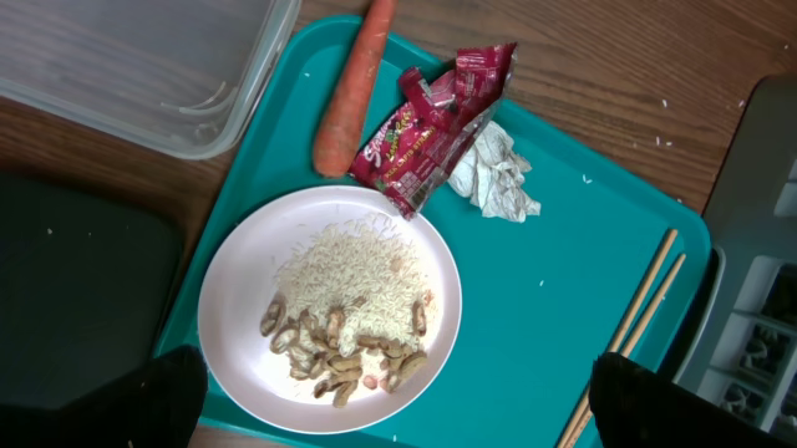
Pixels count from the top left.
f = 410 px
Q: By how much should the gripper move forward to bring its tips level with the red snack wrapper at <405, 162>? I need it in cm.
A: Still 20.4 centimeters.
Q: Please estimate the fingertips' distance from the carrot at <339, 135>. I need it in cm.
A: approx 19.2 centimeters
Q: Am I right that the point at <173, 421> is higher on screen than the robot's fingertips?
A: No.
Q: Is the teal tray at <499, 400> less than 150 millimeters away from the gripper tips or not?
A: No.
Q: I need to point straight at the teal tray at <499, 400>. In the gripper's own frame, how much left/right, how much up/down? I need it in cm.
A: The in-plane displacement from the gripper axis to the teal tray at <499, 400> amounts to 9.0 centimeters to the right and 22.6 centimeters down.
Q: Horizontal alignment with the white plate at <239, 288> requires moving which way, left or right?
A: Hmm, left.
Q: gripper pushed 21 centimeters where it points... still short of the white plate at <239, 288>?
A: No.
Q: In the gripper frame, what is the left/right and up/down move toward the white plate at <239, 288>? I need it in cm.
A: You'd move 11.0 centimeters to the left and 9.0 centimeters down.
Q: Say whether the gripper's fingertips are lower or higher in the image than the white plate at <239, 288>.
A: In the image, the gripper's fingertips appear lower than the white plate at <239, 288>.
